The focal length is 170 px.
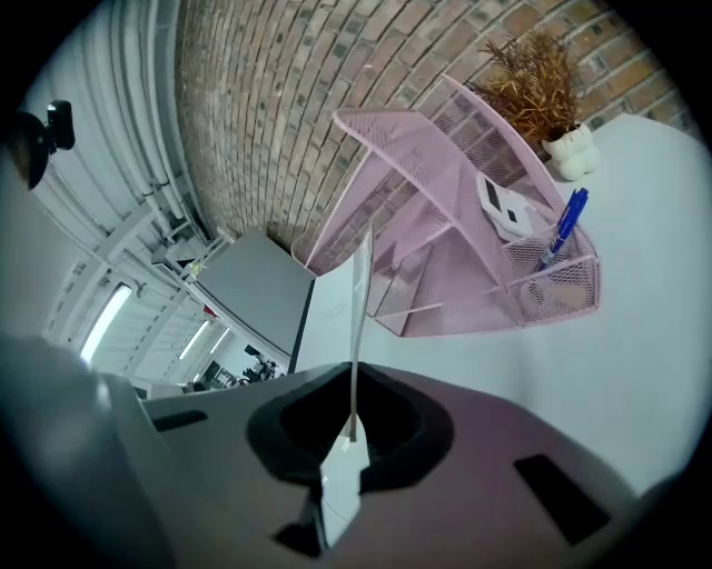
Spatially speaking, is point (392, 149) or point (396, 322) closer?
point (392, 149)

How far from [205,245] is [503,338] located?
2.78 m

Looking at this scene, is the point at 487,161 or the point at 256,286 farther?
the point at 256,286

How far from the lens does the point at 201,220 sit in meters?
1.63

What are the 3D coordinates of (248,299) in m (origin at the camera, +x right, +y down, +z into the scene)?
(-0.568, 0.099, 0.816)

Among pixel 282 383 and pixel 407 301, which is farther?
pixel 407 301

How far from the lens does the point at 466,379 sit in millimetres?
173

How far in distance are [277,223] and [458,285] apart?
103.2 centimetres

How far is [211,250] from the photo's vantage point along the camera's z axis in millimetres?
1237

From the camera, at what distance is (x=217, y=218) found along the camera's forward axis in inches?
52.20

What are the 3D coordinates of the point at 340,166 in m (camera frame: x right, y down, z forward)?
(-0.045, -0.396, 0.512)

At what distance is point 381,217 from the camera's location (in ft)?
1.96

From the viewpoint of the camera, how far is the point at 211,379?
13.734ft

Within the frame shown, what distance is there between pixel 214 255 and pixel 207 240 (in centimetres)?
96.5

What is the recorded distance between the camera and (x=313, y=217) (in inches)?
30.16

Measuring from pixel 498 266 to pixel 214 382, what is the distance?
7224 millimetres

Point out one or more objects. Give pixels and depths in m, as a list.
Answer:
- organizer (446, 223): 0.120 m
- white calculator (501, 205): 0.154 m

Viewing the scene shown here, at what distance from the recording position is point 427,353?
0.26 m
